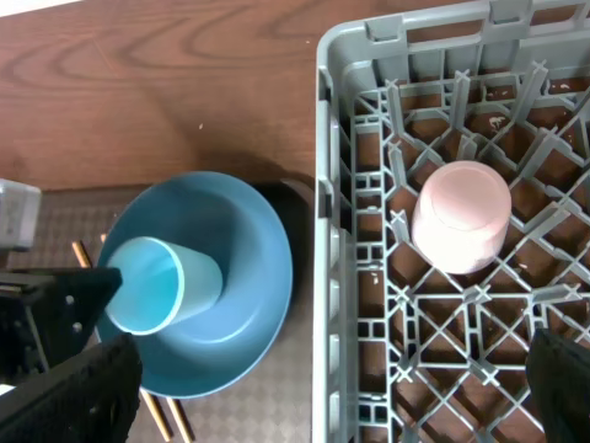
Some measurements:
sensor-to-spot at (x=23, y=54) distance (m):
0.587
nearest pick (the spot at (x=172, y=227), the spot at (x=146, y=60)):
spot at (x=172, y=227)
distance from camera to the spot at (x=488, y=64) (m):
0.350
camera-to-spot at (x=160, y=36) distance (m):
0.517
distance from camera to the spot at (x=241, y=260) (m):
0.399
